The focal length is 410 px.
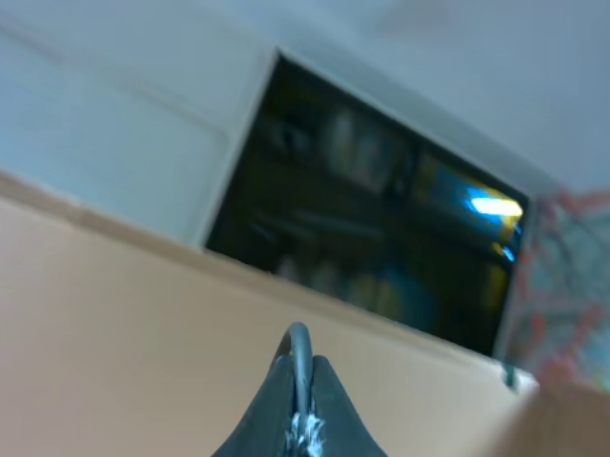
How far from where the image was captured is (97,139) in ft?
6.72

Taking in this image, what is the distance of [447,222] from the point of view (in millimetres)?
2899

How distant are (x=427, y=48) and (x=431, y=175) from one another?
990mm

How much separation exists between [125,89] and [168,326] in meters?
1.84

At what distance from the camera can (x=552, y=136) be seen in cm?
231.7

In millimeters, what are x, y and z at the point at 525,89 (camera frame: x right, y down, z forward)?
(1125, -710, 2083)

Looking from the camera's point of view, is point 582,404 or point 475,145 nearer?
point 582,404

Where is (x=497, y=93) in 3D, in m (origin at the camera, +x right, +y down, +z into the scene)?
(1.021, -0.718, 2.169)

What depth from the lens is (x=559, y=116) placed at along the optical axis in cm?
215.5

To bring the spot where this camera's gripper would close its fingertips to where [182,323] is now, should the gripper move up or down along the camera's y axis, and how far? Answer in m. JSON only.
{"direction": "down", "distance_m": 0.114}

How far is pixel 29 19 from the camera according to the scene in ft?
6.27

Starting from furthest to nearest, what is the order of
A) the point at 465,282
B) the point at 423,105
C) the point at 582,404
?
1. the point at 465,282
2. the point at 423,105
3. the point at 582,404

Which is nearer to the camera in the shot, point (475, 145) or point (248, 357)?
point (248, 357)

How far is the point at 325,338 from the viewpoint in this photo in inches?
29.91

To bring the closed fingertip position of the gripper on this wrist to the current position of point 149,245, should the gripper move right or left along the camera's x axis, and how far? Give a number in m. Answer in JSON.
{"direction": "left", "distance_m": 0.236}

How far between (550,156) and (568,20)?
1.00 m

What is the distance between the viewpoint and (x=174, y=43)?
2195 mm

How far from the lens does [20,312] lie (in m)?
0.55

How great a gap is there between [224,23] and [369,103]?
1003mm

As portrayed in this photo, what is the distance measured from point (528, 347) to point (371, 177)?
148.2 cm

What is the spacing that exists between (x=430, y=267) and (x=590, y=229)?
3.285 ft

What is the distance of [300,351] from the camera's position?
0.09 m

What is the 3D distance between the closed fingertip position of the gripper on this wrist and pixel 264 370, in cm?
64.6

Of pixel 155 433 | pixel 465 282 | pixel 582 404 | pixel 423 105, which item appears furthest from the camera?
pixel 465 282

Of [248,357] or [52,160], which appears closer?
[248,357]

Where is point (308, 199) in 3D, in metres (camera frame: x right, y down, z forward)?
(0.019, -0.176, 2.553)

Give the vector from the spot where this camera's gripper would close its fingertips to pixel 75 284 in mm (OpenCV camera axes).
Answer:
(-324, 46, 486)
